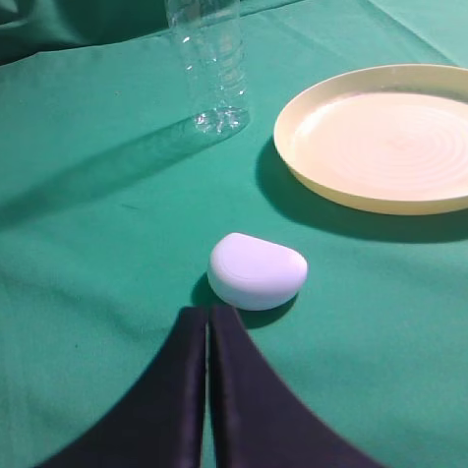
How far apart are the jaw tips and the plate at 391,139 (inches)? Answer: ~11.9 in
